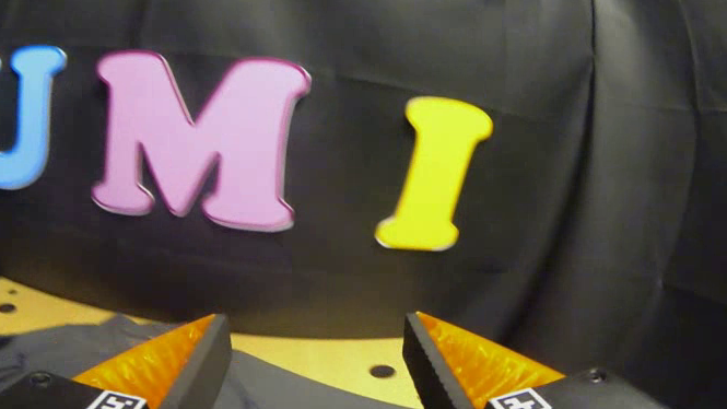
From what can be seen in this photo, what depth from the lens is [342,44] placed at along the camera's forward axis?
56.9cm

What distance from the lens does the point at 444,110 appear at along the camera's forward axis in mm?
629

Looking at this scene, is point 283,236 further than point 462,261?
No

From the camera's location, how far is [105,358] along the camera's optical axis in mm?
465

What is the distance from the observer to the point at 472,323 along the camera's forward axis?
2.626 ft

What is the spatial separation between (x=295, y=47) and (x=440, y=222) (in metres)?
0.464

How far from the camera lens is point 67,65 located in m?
0.424

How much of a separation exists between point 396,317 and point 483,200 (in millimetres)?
342

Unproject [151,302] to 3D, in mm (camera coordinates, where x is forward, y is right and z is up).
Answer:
(636, -447, -257)

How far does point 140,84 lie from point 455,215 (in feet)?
2.188

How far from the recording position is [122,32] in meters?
0.468

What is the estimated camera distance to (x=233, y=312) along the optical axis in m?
0.674

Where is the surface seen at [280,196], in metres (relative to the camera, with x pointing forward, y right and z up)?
(0.602, -0.145, 0.015)

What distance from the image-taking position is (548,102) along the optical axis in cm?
70.8

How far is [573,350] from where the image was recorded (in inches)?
25.41

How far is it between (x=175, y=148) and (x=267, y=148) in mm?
167

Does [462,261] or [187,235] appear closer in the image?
[187,235]

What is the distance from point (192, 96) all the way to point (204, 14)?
0.184 meters

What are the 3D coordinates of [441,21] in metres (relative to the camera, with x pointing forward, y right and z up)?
(0.602, 0.170, 0.406)

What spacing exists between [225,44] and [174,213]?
36.6cm
